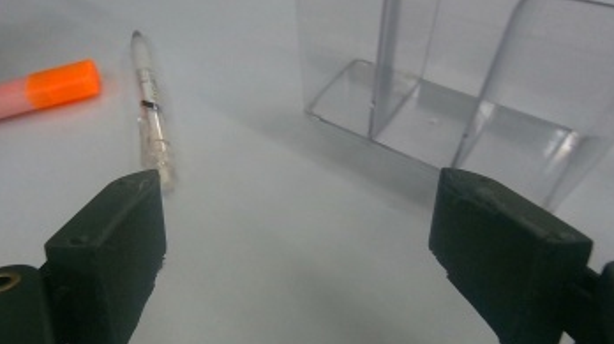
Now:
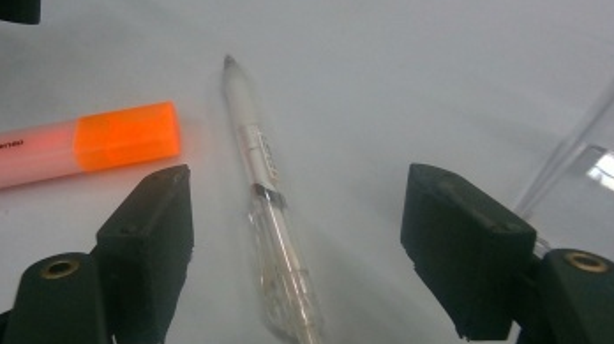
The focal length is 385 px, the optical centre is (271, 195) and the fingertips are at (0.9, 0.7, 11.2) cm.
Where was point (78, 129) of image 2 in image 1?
[28, 81]
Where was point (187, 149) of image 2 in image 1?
[105, 90]
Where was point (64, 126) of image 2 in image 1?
[19, 80]
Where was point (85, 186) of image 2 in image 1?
[37, 120]
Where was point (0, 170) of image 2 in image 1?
out of view
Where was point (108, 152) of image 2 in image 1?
[50, 95]
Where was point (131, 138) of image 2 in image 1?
[65, 85]
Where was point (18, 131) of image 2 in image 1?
out of view
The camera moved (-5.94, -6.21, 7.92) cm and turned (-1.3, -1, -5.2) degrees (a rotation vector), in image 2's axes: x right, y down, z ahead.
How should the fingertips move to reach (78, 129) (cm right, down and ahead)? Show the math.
Match in image 1: (28, 81)
Lens distortion: small
With the camera's turn undone = (28, 81) rotated by (1.3, 1, 5.2) degrees = (47, 51)
Parallax in y = 51 − 129 = -78 px
Pixels from centre = 51 − 195 = -144 px
Depth = (focal length × move down − pixels from centre × move ahead) / parallax = (385 × (-6.21) − (-144) × 7.92) / (-78) = (-2390.85 − (-1140.48)) / (-78) = -1250.37 / (-78) = 16.0 cm
Right of the camera = (x − centre x) × depth / focal length = (78 − 271) × 16.0 / 385 = -8.0 cm
Down from the camera = (y − centre y) × depth / focal length = (129 − 195) × 16.0 / 385 = -2.7 cm
Offset = (right, down, depth) − fingertips = (-8.0, -2.7, 16.0) − (0.9, 0.7, 11.2) = (-8.9, -3.4, 4.8) cm
Would closing now pinch that exact spot? no
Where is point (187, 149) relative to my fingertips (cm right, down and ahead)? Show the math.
Match in image 1: (105, 90)
Lens distortion: small
With the camera's turn undone = (105, 90) rotated by (1.3, 1, 5.2) degrees = (122, 67)
Parallax in y = 67 − 149 = -82 px
Pixels from centre = 67 − 195 = -128 px
Depth = (focal length × move down − pixels from centre × move ahead) / parallax = (385 × (-6.21) − (-128) × 7.92) / (-82) = (-2390.85 − (-1013.76)) / (-82) = -1377.09 / (-82) = 16.8 cm
Right of the camera = (x − centre x) × depth / focal length = (187 − 271) × 16.8 / 385 = -3.7 cm
Down from the camera = (y − centre y) × depth / focal length = (149 − 195) × 16.8 / 385 = -2.0 cm
Offset = (right, down, depth) − fingertips = (-3.7, -2.0, 16.8) − (0.9, 0.7, 11.2) = (-4.6, -2.7, 5.6) cm
Would closing now pinch that exact spot? no
